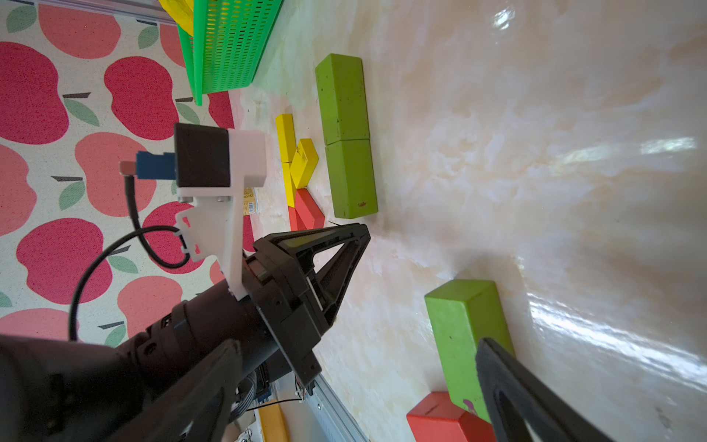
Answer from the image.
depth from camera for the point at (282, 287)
Somewhere near 5.6 inches.
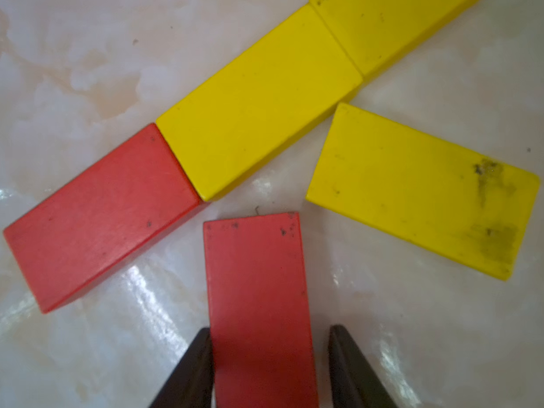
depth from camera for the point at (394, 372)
Somewhere near 4.2 inches.
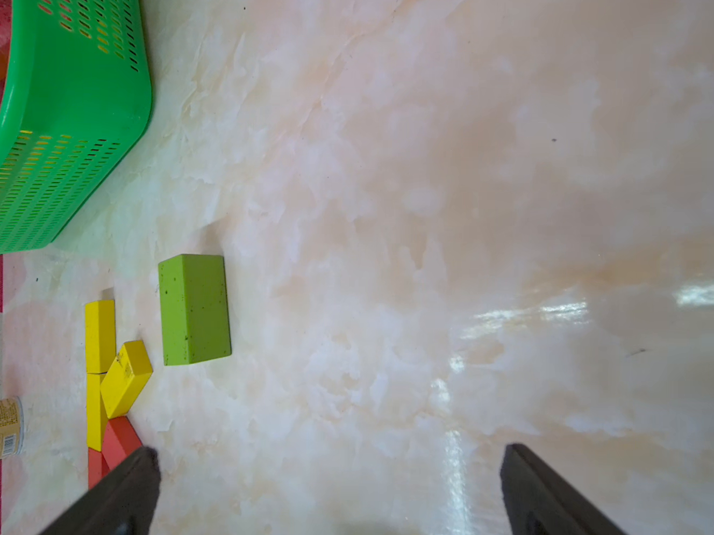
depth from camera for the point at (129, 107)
Somewhere near 10.5 inches.
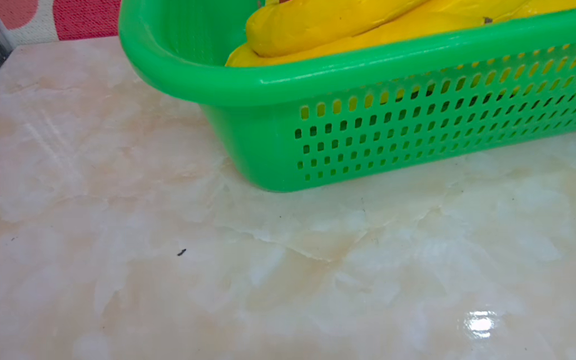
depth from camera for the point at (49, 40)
Somewhere near 17.2 inches.
